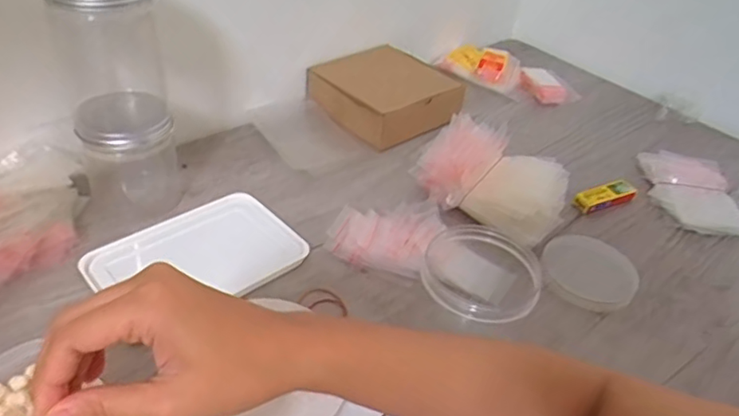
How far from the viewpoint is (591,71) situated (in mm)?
1171

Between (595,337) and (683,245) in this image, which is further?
(683,245)

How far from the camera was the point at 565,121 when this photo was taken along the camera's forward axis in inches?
38.28

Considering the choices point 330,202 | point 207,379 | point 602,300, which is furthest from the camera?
point 330,202

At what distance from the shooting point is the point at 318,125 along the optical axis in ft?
2.696

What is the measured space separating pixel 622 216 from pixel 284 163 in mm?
436

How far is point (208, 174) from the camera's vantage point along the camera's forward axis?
27.14 inches

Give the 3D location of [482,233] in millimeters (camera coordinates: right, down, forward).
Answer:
(103, 24, 523)

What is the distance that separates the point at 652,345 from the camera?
22.53 inches

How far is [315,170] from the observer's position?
0.704m

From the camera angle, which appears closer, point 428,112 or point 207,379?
point 207,379

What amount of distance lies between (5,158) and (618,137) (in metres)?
0.863

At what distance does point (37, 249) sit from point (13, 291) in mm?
42

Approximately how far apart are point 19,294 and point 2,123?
0.187 m

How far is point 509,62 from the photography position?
3.317 ft

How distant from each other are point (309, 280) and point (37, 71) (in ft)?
1.129

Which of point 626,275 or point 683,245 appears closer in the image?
point 626,275

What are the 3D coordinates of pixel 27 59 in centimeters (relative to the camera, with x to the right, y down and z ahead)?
(-33.7, -14.7, 56.8)

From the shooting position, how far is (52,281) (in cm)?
52.8

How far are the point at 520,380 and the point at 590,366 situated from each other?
53mm

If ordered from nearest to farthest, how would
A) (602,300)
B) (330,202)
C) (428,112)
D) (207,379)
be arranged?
(207,379)
(602,300)
(330,202)
(428,112)

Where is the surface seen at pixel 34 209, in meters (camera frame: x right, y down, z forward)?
(-0.320, 0.002, 0.551)

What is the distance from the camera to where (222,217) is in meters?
0.618
